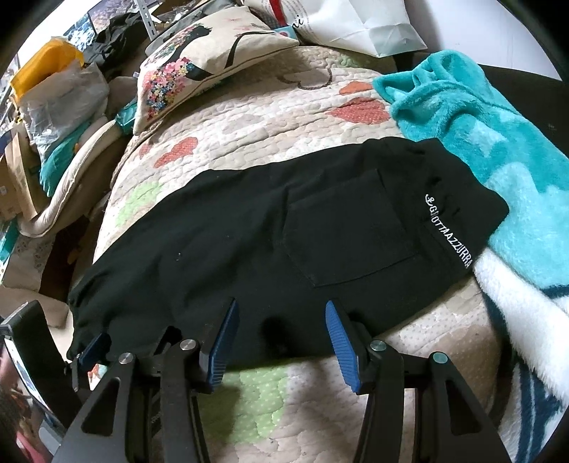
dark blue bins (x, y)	Not in this picture
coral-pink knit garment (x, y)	Coral-pink knit garment not found
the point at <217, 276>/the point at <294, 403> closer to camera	The point at <294, 403>
